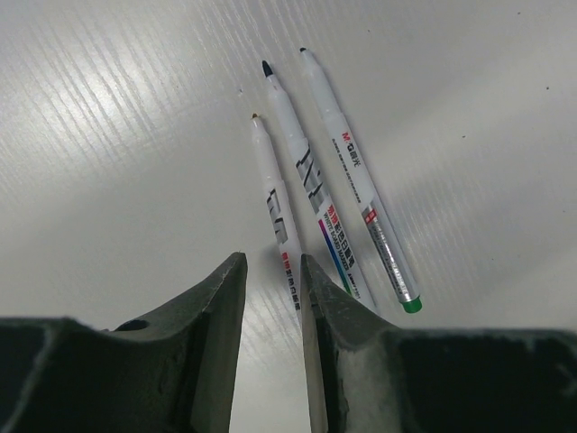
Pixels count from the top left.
The distance from the gripper fingertips to the green cap near 411,307 is what (m)?
0.068
